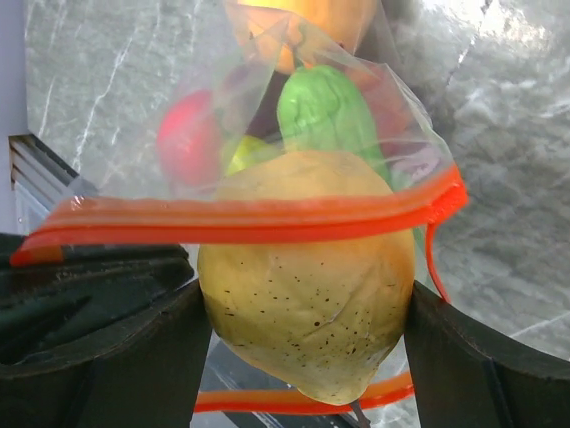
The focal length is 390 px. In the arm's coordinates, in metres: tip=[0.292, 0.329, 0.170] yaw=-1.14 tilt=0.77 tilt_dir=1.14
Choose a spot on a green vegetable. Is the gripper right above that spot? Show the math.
Green vegetable: pixel (325, 115)
Where the gripper would land: (306, 286)
Offset right in the picture ≈ -0.027 m, after correcting for the viewing angle (in raw pixels, the point is right of the landing spot)
Offset up in the picture ≈ 0.061 m
Picture right, in the arm's axes = (cos(yaw), sin(yaw)) = (cos(-1.14), sin(-1.14)) = (0.418, -0.909)
Picture up, in the arm's axes = (-sin(yaw), cos(yaw)) = (0.909, 0.418)
Move = offset right * picture right + offset up * picture up = -0.027 * (0.418, -0.909) + 0.061 * (0.909, 0.418) = (0.044, 0.050) m
Goal = tip + move = (0.292, 0.329) + (0.044, 0.050) = (0.336, 0.379) m
Distance to move = sqrt(0.044^2 + 0.050^2) = 0.067 m
Lined up (within 0.02 m)? 0.067 >= 0.02, so no
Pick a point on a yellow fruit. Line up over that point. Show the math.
Yellow fruit: pixel (311, 312)
Where the gripper would land: (306, 286)
Offset right in the picture ≈ 0.023 m
Offset up in the picture ≈ 0.010 m, after correcting for the viewing angle (in raw pixels, the point is below the landing spot)
Picture right, in the arm's axes = (cos(yaw), sin(yaw)) = (cos(-1.14), sin(-1.14)) = (0.418, -0.909)
Picture up, in the arm's axes = (-sin(yaw), cos(yaw)) = (0.909, 0.418)
Move = offset right * picture right + offset up * picture up = 0.023 * (0.418, -0.909) + 0.010 * (0.909, 0.418) = (0.019, -0.017) m
Goal = tip + move = (0.292, 0.329) + (0.019, -0.017) = (0.311, 0.312) m
Distance to move = sqrt(0.019^2 + (-0.017)^2) = 0.025 m
Lined up already (within 0.02 m)? 0.025 >= 0.02, so no
